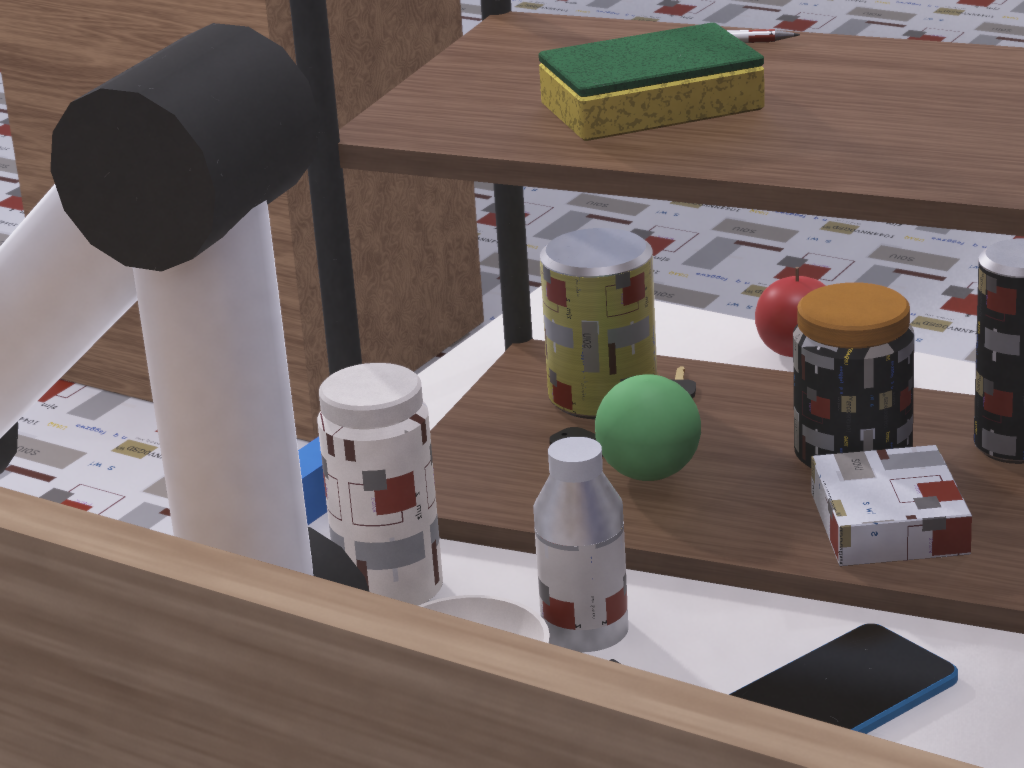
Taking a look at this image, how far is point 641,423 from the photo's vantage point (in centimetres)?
146.1

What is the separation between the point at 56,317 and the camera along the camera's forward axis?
102.0cm

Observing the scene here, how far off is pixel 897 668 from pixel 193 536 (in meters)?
0.46

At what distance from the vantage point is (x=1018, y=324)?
1445mm

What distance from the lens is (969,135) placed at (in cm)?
133.4

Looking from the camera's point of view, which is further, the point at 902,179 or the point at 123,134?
the point at 902,179

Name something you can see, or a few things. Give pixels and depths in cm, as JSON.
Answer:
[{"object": "bottle", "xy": [580, 550], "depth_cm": 132.6}, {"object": "can", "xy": [596, 315], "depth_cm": 154.2}]

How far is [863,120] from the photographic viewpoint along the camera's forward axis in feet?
4.48

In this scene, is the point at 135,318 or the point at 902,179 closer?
the point at 902,179

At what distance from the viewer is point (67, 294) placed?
1006 millimetres

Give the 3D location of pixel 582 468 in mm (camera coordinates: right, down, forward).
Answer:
(39, 47, 1315)

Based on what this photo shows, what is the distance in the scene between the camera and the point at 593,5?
17.070ft

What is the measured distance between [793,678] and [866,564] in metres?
0.12

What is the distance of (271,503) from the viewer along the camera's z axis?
3.319 feet

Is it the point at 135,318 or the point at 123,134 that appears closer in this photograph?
the point at 123,134

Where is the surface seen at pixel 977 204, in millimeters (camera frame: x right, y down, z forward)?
(243, -94, 1244)

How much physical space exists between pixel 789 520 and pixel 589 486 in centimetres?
17.8

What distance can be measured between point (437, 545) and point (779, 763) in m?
0.81
